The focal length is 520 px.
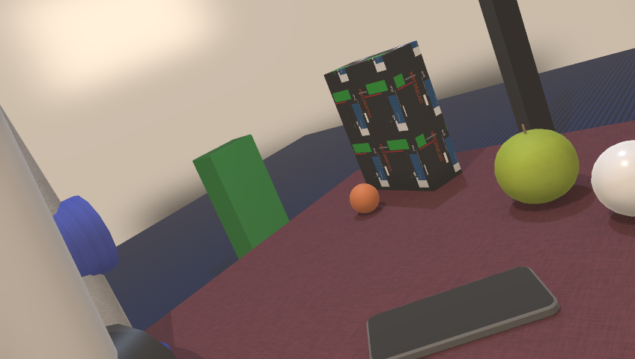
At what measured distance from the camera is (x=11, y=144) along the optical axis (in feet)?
0.732

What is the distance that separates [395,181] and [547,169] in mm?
292

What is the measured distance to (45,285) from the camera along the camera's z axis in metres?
0.221

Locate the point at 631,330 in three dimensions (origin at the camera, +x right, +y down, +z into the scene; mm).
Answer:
(202, 97, 332)

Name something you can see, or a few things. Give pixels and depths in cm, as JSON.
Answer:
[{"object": "ball", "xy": [364, 198], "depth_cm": 72.0}, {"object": "phone", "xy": [460, 315], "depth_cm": 40.4}, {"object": "box", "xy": [395, 120], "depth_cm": 71.8}]

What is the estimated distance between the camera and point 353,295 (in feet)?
1.723

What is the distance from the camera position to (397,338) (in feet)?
1.343

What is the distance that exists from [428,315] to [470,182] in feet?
1.048

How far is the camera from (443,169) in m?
0.729

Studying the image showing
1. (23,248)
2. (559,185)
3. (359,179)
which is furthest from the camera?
(359,179)

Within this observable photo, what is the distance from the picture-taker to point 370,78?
2.363 ft

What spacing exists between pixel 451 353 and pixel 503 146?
25.9 cm

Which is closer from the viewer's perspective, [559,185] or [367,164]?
[559,185]

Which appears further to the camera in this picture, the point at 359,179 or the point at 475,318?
the point at 359,179

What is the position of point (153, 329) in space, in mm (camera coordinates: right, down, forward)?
(-206, 188, 646)

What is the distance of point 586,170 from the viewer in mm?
589

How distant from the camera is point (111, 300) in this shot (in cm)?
46.7

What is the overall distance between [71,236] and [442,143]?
494mm
